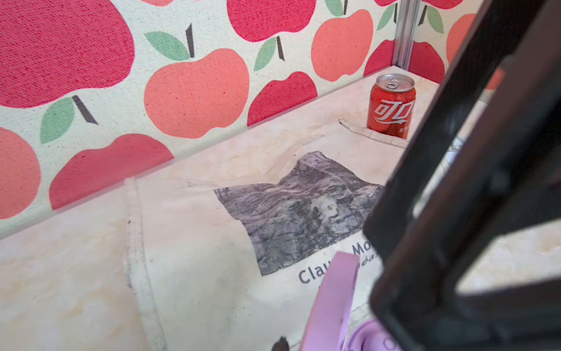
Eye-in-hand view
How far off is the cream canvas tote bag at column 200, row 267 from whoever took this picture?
About 25.4cm from the camera.
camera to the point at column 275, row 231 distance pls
About 28.8cm.
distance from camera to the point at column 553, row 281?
Roughly 5.7cm from the viewpoint.
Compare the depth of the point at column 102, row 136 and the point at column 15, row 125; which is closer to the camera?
The point at column 15, row 125 is nearer.
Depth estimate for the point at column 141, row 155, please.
It's 52.6cm away.
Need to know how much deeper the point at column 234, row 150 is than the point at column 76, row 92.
Around 9.8cm deeper.
